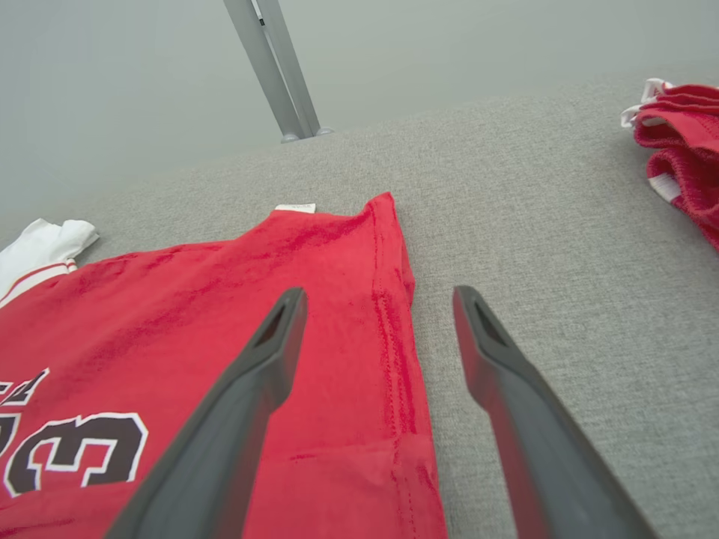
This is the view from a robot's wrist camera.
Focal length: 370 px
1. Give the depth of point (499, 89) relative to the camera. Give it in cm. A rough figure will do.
61
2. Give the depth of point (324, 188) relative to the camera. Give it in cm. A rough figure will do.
29
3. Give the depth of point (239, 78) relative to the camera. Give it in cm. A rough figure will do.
62
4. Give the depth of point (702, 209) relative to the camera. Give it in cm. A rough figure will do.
17
